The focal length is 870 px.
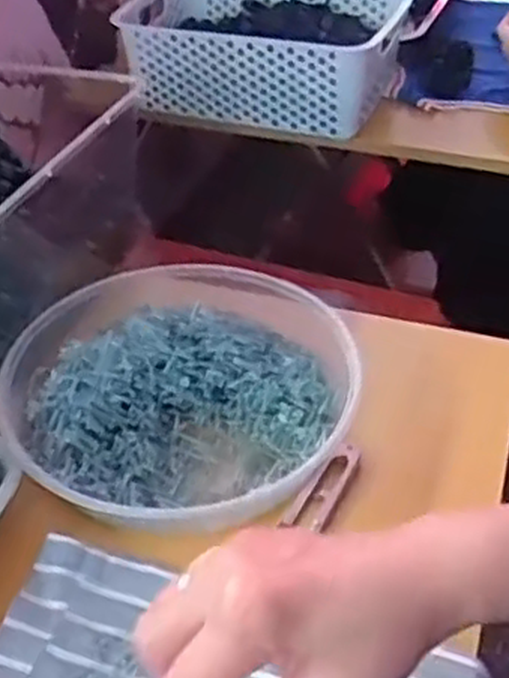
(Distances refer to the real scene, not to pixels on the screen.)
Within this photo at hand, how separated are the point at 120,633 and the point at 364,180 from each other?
973 millimetres

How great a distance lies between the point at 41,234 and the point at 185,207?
785mm

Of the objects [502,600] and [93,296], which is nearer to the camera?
[502,600]

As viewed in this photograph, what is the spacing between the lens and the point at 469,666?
437 mm

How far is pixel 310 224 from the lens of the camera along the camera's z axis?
4.683ft

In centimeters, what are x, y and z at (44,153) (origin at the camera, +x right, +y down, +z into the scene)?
(-26.9, -23.8, 108.5)

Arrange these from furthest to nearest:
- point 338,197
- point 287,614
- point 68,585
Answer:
point 338,197, point 68,585, point 287,614

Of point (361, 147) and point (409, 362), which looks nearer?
point (409, 362)

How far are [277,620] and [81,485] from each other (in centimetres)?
21.9

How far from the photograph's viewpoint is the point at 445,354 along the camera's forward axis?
0.62 meters

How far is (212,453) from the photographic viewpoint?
21.44 inches

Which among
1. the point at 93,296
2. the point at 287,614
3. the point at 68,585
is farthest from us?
the point at 93,296

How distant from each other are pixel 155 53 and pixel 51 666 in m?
0.70

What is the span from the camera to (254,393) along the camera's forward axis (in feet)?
1.84

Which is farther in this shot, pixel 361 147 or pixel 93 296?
pixel 361 147

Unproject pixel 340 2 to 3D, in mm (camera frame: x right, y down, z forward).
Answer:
(102, -404, 1027)

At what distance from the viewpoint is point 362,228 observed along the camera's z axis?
1428 mm

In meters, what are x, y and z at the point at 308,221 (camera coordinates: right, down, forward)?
(0.088, -0.194, 1.423)

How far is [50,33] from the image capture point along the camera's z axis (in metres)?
1.00

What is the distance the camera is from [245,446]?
0.54 m

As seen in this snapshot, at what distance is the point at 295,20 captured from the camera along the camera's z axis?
100.9cm

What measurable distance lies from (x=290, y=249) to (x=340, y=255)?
86 millimetres

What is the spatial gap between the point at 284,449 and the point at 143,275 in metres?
0.18
